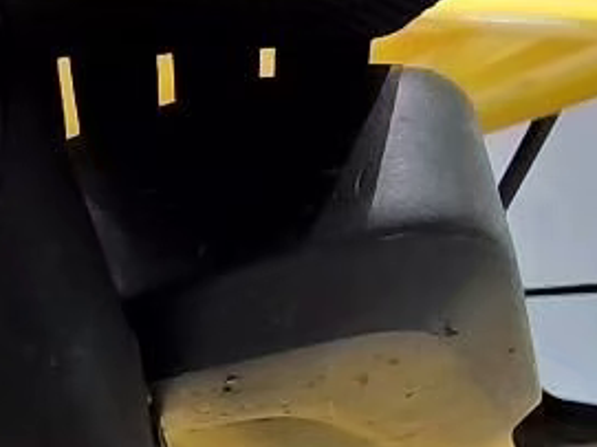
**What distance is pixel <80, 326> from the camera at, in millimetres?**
Roughly 63 millimetres.

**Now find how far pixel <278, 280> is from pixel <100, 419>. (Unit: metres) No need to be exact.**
Looks like 0.03 metres.

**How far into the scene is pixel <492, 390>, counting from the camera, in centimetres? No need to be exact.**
Approximately 10 centimetres.

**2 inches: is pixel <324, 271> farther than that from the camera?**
Yes

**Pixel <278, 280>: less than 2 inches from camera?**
No

